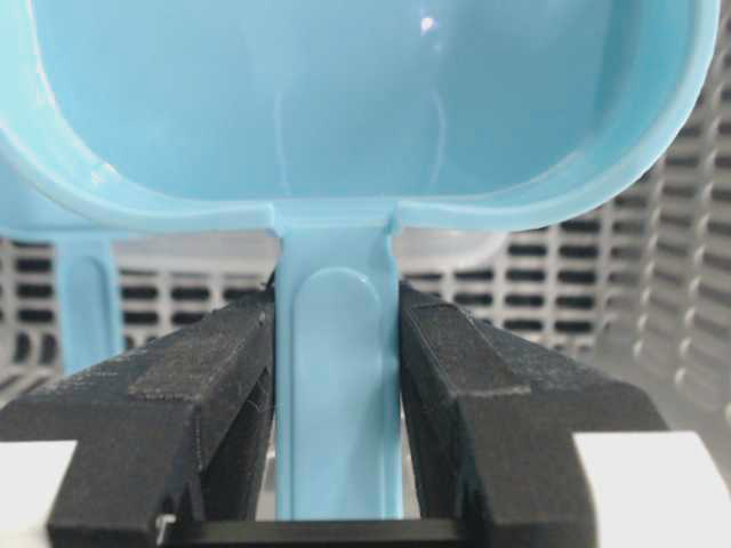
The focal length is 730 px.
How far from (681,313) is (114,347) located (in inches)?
10.81

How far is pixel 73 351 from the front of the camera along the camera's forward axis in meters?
0.326

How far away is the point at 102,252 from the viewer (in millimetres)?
323

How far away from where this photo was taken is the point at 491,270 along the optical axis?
1.353 feet

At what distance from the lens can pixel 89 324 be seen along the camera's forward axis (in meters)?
0.326

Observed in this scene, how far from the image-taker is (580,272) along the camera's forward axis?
16.39 inches

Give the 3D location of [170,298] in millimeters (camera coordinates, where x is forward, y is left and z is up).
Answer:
(378, 94, -15)

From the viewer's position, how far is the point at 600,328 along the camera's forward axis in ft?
1.365

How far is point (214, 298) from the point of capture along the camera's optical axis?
1.233 ft

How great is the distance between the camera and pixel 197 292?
37.8 cm

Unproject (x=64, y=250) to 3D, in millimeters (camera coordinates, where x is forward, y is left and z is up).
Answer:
(319, 127, 8)

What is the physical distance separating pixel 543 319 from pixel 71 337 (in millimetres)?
251

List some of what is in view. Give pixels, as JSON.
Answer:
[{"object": "tray", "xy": [366, 103]}]
